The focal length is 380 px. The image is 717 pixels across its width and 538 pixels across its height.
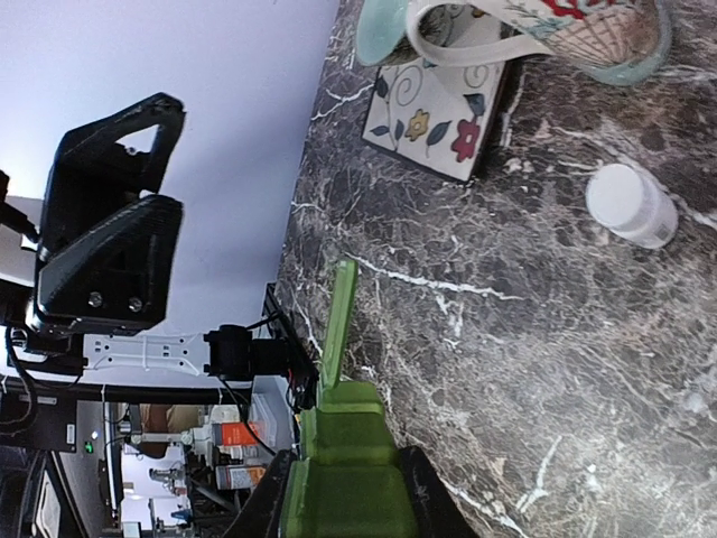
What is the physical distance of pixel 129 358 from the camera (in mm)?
481

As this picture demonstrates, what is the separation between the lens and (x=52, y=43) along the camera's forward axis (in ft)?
1.510

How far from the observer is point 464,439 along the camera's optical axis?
281 mm

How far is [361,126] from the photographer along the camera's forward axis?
48.5cm

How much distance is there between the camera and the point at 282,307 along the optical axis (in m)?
0.713

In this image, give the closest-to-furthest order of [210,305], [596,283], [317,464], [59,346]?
[317,464] < [596,283] < [59,346] < [210,305]

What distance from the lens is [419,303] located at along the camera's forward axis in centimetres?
35.2

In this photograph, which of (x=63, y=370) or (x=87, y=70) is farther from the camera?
(x=87, y=70)

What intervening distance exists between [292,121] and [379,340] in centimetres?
48.1

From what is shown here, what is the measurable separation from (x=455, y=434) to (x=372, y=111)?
14.00 inches

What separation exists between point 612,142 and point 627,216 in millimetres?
88

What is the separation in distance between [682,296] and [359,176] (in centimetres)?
39.4

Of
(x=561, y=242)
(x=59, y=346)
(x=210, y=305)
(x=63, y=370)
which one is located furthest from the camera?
(x=210, y=305)

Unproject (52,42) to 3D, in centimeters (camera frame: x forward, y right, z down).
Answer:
(45.9, -52.9, -40.7)

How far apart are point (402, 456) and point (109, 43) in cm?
75.8

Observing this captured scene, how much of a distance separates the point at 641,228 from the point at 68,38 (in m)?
0.815

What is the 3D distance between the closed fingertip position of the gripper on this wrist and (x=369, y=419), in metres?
0.014

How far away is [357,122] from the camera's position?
49.4 cm

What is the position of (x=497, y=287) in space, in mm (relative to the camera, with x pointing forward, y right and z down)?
(270, 111, 13)

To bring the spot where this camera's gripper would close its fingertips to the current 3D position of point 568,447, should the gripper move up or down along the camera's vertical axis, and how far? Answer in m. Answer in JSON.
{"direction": "down", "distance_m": 0.060}

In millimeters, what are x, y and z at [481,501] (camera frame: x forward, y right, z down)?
(252, 105, 182)

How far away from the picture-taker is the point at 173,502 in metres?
2.882

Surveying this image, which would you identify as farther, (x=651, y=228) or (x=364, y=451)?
(x=651, y=228)

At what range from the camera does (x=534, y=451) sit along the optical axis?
220 mm

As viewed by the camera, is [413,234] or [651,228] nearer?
[651,228]

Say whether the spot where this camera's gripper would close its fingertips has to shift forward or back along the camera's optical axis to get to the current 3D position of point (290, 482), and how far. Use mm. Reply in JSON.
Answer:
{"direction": "back", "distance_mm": 18}

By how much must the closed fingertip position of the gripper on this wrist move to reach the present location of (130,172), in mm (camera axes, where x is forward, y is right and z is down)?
(83, -115, -104)
